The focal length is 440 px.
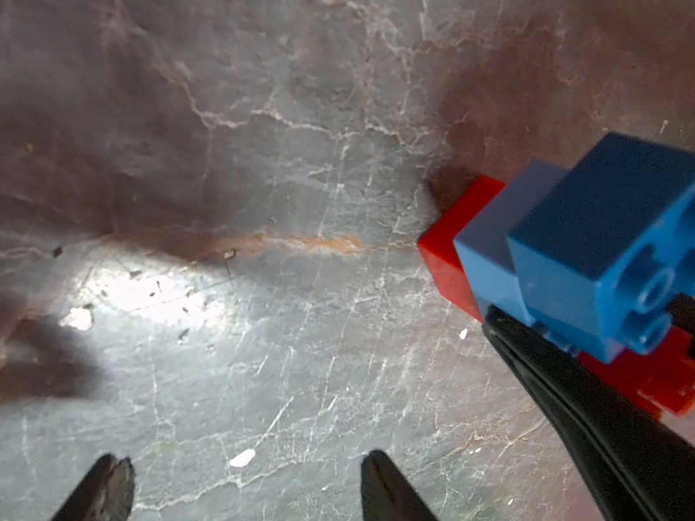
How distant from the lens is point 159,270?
9.7 centimetres

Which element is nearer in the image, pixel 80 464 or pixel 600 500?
pixel 80 464

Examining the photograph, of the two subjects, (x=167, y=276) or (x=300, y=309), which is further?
(x=300, y=309)

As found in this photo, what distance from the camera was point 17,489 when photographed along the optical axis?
0.097m

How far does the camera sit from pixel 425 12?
113 mm

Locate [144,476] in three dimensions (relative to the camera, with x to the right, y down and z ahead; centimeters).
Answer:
(-5.9, 5.9, 12.2)

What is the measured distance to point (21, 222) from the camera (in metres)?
0.073

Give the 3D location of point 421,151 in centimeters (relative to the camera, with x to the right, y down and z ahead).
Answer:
(2.0, -3.0, 13.5)

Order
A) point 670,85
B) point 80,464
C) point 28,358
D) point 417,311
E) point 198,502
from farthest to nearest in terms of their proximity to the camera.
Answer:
point 670,85 → point 417,311 → point 198,502 → point 80,464 → point 28,358

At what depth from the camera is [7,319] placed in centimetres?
7.9

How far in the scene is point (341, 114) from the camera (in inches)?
4.37

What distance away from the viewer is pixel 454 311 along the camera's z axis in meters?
0.186

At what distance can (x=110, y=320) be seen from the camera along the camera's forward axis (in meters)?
0.094

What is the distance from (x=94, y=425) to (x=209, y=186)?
6.5cm

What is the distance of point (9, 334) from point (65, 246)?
0.86 inches

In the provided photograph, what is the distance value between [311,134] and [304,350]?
0.065 m

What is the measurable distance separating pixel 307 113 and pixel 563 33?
0.309 feet
